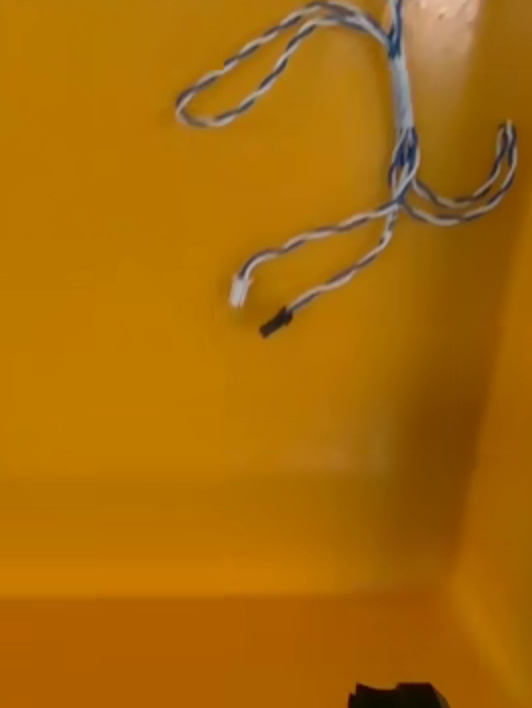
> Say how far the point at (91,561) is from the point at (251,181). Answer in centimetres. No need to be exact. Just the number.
14
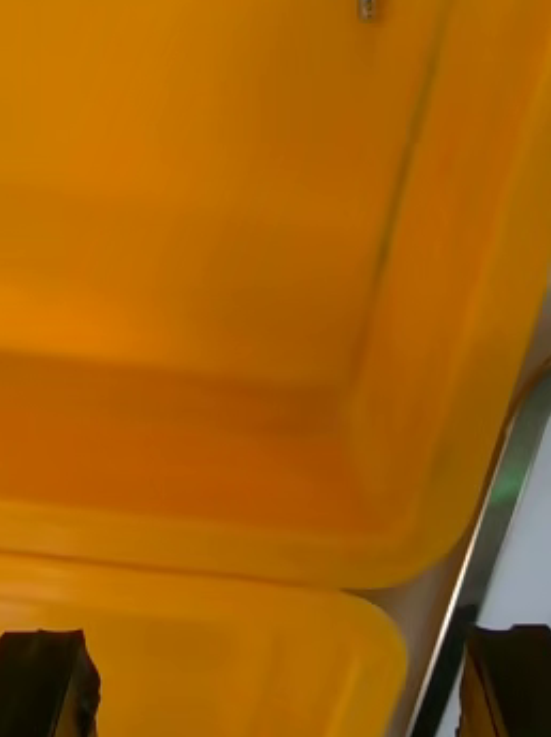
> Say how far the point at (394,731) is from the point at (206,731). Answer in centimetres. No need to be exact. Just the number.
7
